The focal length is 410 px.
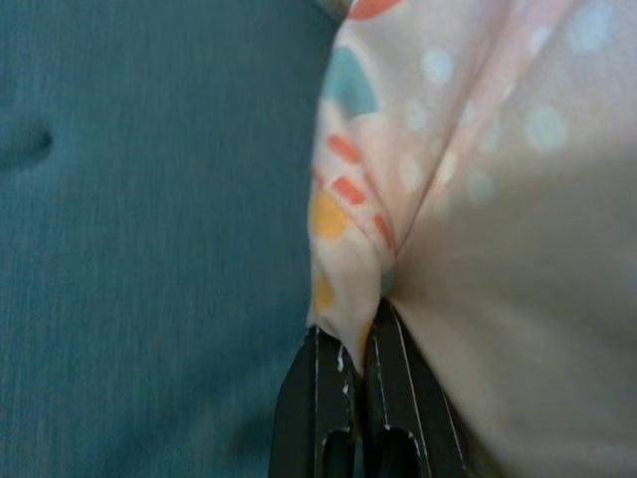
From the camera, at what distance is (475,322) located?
81 mm

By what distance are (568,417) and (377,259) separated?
4.2 centimetres

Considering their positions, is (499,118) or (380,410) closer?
(380,410)

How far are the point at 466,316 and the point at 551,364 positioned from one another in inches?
0.68

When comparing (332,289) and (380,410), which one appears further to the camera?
(332,289)

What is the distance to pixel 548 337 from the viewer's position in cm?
7.3

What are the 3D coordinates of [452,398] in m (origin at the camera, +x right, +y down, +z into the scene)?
(0.028, 0.035, 0.088)

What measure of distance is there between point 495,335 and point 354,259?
30 mm

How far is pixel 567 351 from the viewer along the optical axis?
7.1 cm

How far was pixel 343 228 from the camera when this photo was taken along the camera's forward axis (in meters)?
0.095

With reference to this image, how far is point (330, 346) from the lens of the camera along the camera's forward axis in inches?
2.88

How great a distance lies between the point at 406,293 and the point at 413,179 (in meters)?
0.025

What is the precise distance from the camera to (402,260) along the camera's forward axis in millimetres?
90

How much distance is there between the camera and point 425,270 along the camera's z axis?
0.088 m

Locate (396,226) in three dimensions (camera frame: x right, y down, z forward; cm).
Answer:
(1.6, -0.2, 8.7)

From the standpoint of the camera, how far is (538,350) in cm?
7.2

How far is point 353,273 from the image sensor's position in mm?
87

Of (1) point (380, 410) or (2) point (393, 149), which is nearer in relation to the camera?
(1) point (380, 410)

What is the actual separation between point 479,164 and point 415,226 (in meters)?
0.019

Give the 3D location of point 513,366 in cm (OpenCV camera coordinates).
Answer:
(3.5, 2.3, 7.3)
